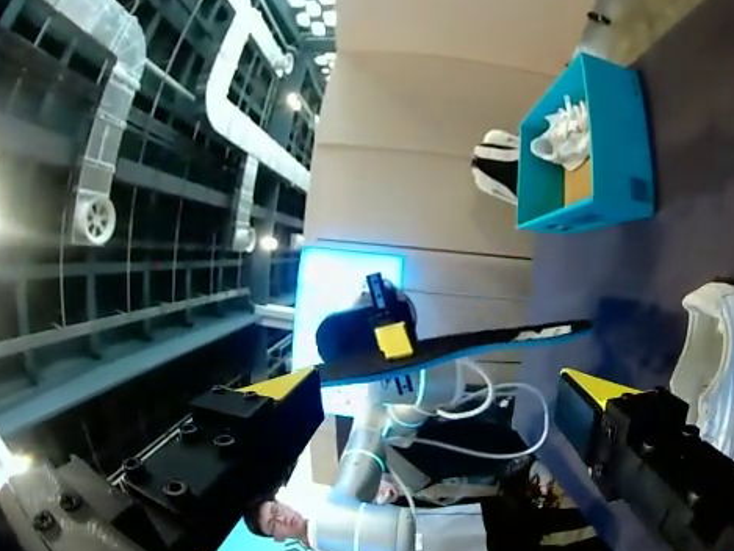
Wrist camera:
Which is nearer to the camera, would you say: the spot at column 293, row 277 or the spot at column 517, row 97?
The spot at column 517, row 97

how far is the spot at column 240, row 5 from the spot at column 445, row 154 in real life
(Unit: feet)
Around 13.4 ft

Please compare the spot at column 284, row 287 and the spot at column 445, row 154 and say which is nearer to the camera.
The spot at column 445, row 154

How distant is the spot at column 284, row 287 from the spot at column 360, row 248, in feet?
Around 17.8 ft

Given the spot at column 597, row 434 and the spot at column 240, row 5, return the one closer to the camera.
The spot at column 597, row 434

